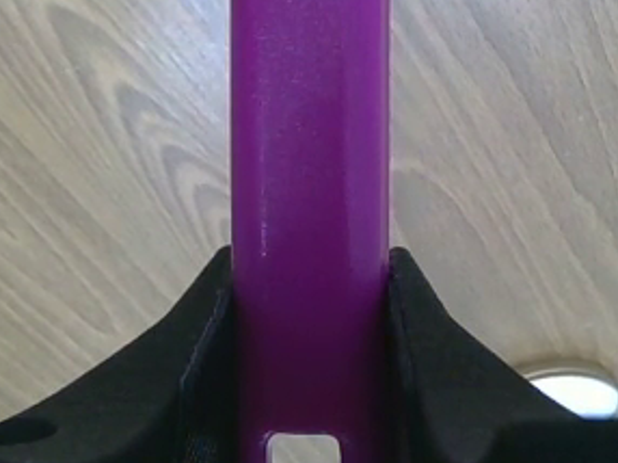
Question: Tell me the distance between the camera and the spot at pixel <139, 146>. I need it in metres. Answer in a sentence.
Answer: The range from the camera to the spot at pixel <139, 146> is 0.311 meters.

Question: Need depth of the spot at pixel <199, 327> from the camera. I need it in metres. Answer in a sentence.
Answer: Along the camera's viewing axis, the spot at pixel <199, 327> is 0.108 meters out.

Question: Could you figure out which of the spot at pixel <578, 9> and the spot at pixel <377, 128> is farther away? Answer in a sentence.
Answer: When the spot at pixel <578, 9> and the spot at pixel <377, 128> are compared by camera distance, the farther is the spot at pixel <578, 9>.

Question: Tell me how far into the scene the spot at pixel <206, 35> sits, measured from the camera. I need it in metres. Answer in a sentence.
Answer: The distance from the camera to the spot at pixel <206, 35> is 0.281 meters.

